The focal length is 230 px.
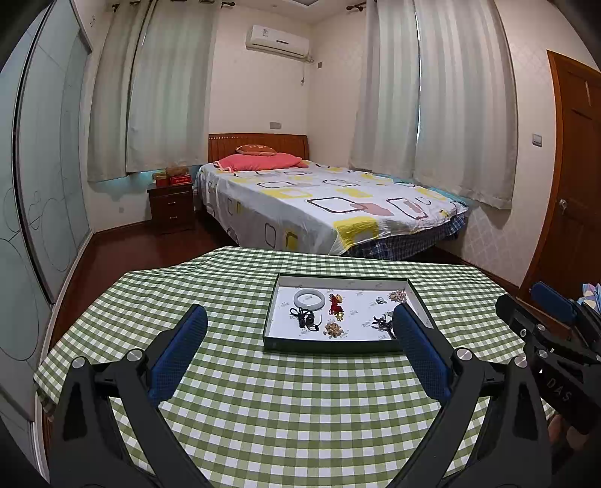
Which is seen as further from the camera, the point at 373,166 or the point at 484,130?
the point at 373,166

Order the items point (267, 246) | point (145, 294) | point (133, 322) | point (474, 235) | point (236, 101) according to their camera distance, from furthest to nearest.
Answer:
point (236, 101) → point (474, 235) → point (267, 246) → point (145, 294) → point (133, 322)

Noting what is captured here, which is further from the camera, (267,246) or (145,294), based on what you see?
(267,246)

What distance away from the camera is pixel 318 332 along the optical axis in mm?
415

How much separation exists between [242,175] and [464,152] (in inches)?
70.24

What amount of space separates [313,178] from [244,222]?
2.272 feet

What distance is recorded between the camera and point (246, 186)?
1364 millimetres

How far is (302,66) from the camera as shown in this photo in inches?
98.56

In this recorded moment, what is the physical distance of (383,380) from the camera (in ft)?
1.02

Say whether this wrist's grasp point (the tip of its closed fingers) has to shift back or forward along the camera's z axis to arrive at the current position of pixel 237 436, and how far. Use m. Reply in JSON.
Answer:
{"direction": "forward", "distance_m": 0.086}

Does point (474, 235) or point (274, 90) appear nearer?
point (474, 235)

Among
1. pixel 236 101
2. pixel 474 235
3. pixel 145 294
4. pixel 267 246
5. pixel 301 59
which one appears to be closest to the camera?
pixel 145 294

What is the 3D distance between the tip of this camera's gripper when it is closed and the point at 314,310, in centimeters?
36.2

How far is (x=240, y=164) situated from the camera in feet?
6.85

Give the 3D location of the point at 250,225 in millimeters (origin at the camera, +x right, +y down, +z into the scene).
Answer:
(-278, -97, 1271)

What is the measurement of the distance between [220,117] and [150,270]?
227.6 centimetres

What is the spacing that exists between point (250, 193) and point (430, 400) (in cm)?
122.9

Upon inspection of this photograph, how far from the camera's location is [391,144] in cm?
187.8

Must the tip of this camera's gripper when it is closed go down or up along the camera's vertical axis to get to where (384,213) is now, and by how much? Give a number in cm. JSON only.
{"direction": "up", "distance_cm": 16.5}

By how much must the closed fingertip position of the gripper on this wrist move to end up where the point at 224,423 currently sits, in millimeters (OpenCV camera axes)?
(-103, 212, 100)

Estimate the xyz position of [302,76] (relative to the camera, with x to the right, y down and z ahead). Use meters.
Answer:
(0.026, -2.269, 2.570)

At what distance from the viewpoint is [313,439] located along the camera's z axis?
220mm

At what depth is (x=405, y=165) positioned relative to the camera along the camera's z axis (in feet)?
5.99

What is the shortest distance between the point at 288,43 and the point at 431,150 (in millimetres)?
2221

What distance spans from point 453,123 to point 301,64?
222.6cm

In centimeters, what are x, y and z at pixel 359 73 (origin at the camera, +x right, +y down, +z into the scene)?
(66.0, -188.5, 201.2)

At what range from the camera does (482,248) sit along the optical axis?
1440 millimetres
